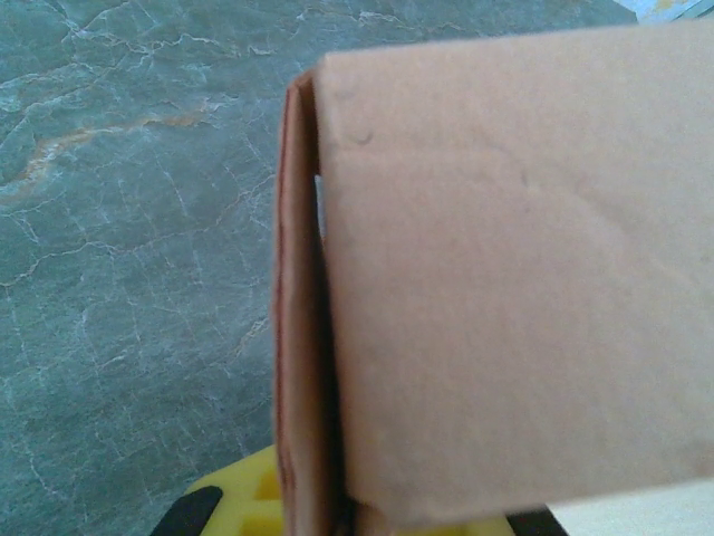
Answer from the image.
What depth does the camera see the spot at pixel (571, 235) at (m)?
The spot at pixel (571, 235) sits about 0.063 meters away.
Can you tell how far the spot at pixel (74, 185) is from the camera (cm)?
About 17.4 centimeters from the camera.
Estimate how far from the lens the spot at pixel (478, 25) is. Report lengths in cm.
The depth is 36.4 centimeters.
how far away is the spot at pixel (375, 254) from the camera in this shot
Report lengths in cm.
I'd estimate 6.1 centimeters.
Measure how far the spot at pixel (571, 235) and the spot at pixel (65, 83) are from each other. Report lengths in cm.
It comes to 20.6 centimeters.
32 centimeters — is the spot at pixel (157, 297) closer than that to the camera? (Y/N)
Y
